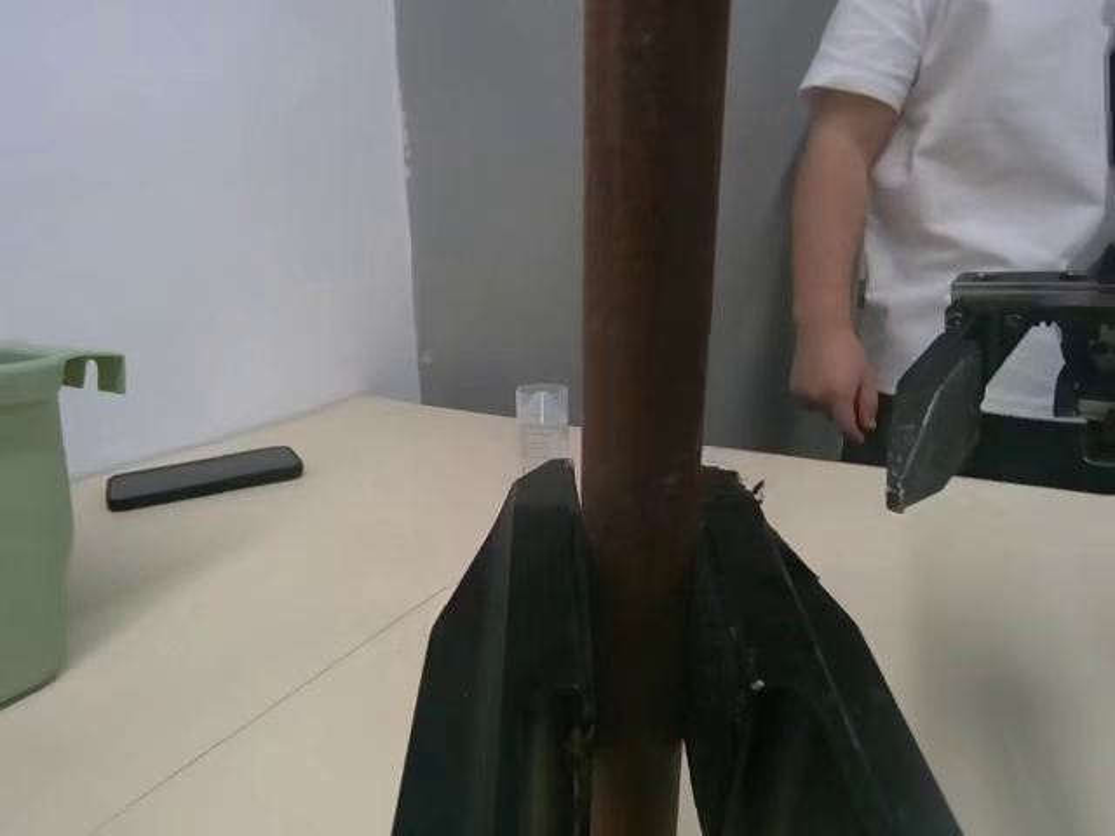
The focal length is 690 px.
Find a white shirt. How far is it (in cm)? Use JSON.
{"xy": [988, 178], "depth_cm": 66.6}
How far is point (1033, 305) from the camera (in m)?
0.175
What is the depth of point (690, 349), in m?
0.063
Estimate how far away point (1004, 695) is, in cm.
28.6
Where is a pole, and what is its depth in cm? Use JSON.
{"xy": [655, 53], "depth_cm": 5.7}
